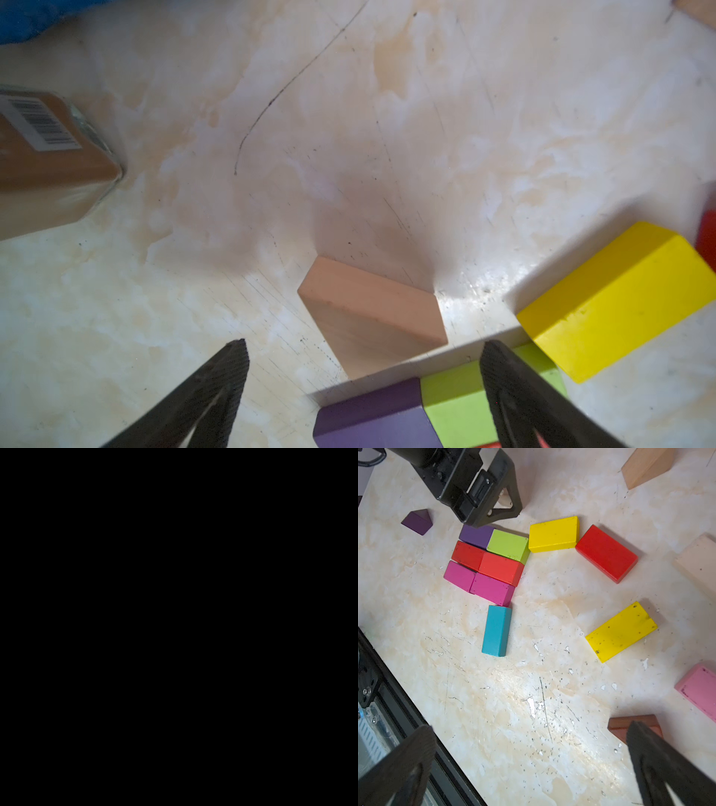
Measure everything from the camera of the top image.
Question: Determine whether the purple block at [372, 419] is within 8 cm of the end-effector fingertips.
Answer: Yes

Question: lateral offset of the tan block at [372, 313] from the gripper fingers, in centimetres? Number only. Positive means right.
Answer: +0.5

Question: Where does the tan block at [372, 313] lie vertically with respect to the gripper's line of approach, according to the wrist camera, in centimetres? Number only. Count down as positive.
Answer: -1.6

